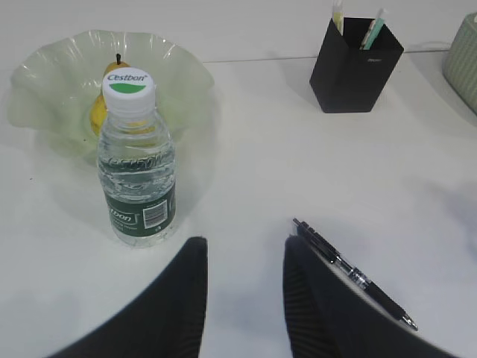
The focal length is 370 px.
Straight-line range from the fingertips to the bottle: 16.0 cm.
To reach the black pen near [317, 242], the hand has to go right.
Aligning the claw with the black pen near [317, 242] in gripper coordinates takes 7.5 cm to the right and 13.0 cm down.
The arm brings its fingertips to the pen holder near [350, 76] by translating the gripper 13.6 cm to the right, 1.2 cm up and 37.4 cm forward.
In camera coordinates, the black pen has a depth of 36.9 cm.
